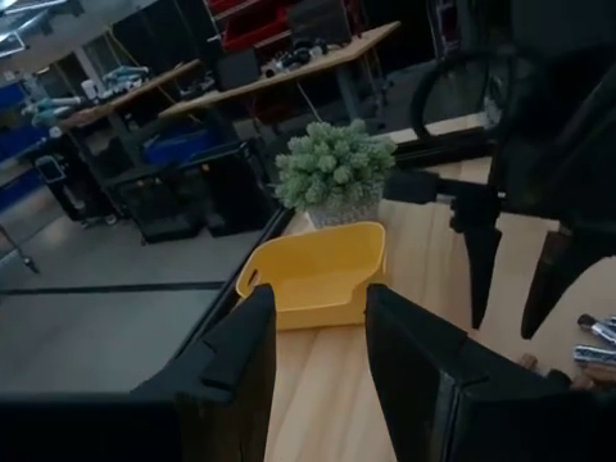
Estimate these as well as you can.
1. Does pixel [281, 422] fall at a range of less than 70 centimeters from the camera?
Yes.
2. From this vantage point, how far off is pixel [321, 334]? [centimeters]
41.8 centimeters or so.
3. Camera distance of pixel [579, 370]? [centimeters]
Looks like 30.3 centimeters.
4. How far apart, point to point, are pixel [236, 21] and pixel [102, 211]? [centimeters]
Roughly 210.4 centimeters in a straight line.
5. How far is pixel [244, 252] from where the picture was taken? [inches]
It's 97.0 inches away.
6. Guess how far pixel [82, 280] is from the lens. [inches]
115.9 inches from the camera.
